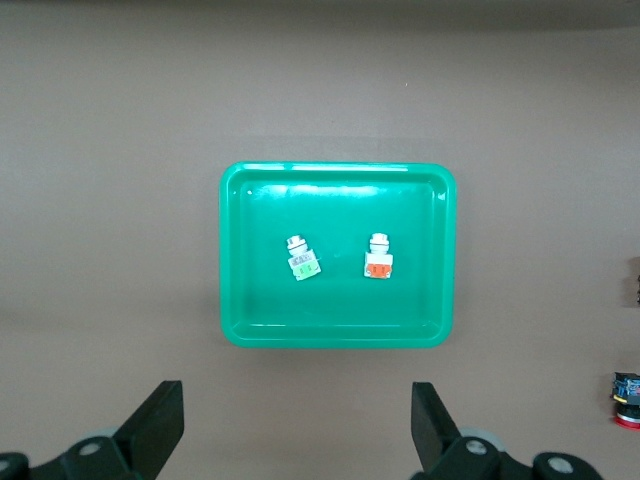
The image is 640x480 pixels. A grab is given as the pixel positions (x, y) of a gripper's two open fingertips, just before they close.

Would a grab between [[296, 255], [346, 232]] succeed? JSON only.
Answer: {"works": false, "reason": "finger_hits_object"}

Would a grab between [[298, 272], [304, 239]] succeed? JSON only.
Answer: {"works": false, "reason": "finger_hits_object"}

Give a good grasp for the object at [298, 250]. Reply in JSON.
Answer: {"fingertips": [[283, 263], [319, 248]]}

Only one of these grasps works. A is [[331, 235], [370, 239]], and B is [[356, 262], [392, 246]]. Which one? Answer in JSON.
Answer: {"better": "B", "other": "finger_hits_object"}

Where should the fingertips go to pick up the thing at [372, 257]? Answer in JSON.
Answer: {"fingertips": [[357, 252], [396, 256]]}

